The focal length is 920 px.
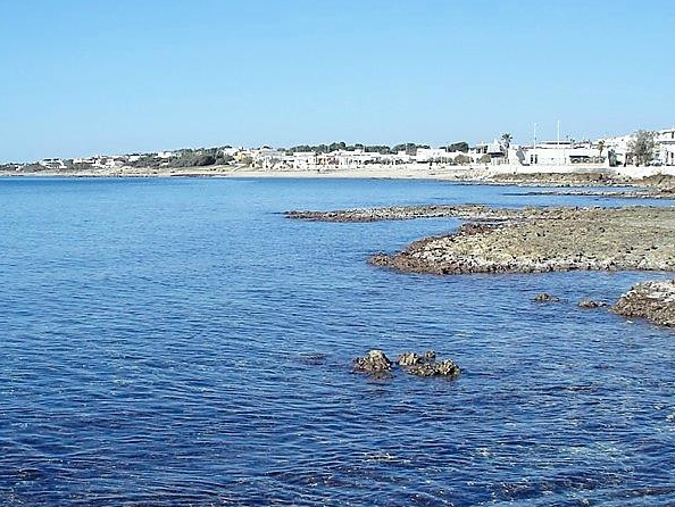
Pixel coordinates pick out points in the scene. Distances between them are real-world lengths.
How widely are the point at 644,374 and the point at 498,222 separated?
5334 centimetres

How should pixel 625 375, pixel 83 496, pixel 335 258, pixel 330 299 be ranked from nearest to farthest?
pixel 83 496 < pixel 625 375 < pixel 330 299 < pixel 335 258

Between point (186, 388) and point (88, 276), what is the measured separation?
26.6 metres

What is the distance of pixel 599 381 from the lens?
76.5 feet

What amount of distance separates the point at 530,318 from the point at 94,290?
20229mm

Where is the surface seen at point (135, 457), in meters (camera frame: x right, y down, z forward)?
(-3.84, 3.88, 17.16)

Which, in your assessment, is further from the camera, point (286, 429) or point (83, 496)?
point (286, 429)

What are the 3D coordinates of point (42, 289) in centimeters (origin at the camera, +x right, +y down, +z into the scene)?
(-1376, 166, 4220)

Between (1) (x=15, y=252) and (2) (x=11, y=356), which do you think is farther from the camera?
(1) (x=15, y=252)

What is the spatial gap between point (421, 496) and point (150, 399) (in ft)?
28.2

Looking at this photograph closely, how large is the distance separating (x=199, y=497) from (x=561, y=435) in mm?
7739

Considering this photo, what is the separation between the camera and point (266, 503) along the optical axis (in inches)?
583

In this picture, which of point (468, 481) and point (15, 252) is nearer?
point (468, 481)

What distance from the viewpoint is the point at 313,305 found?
120 feet

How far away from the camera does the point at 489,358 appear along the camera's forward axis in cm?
2616

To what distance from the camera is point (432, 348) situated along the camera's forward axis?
27519mm

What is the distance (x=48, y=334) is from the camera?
30.2 metres

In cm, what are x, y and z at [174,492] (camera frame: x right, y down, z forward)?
(-275, 404, 1524)

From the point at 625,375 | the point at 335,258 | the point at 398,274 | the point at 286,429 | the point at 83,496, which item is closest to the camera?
the point at 83,496

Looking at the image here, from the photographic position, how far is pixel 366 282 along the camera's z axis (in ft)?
142

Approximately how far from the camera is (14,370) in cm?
2446

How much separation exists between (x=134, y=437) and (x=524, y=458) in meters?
7.75

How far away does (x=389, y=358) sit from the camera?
25797 millimetres
